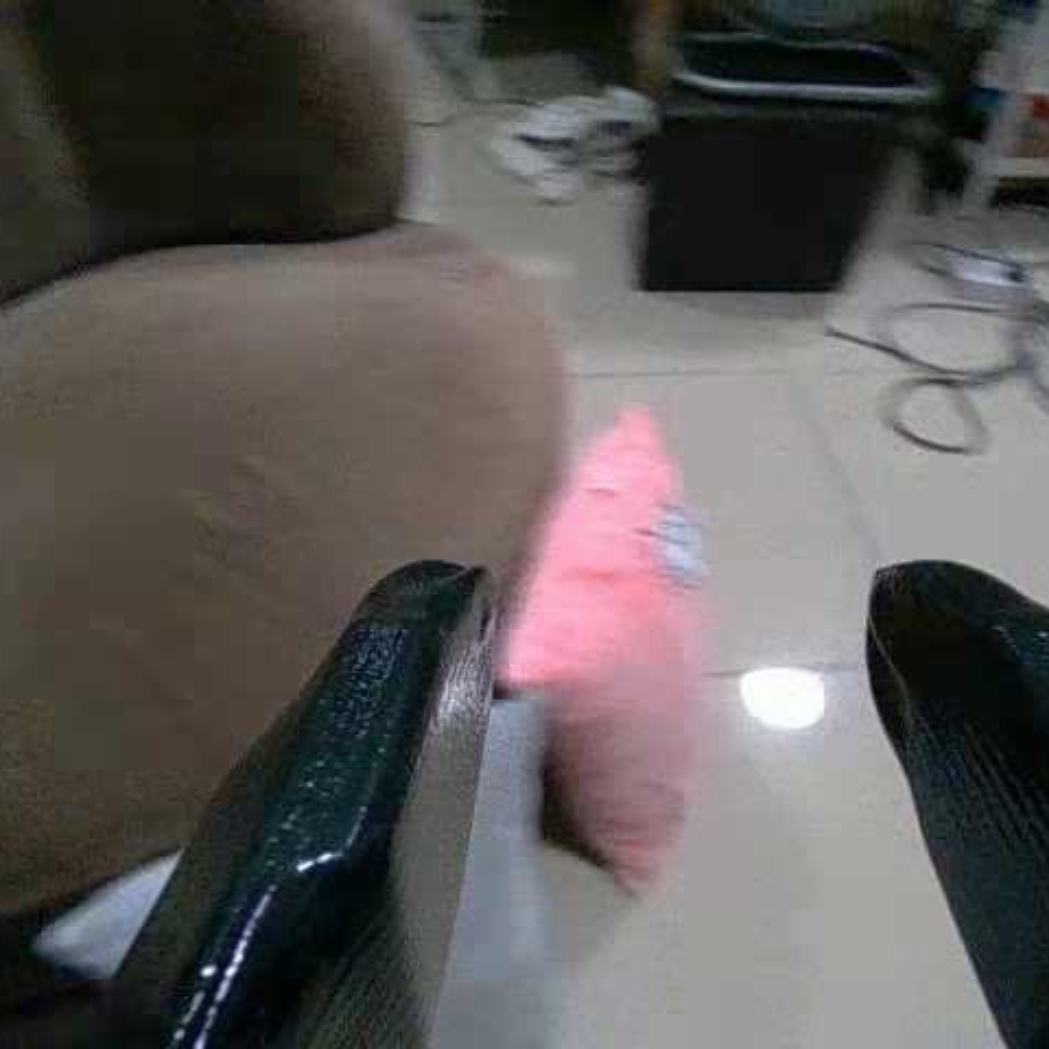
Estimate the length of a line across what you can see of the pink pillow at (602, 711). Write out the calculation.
Physical span ≈ 35.9 cm
Edge pixels: (599, 440), (605, 862)
Span in the image = sqrt((605 - 599)^2 + (862 - 440)^2) = 422 px
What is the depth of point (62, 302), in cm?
79.6
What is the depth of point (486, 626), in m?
0.102
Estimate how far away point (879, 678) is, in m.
0.102
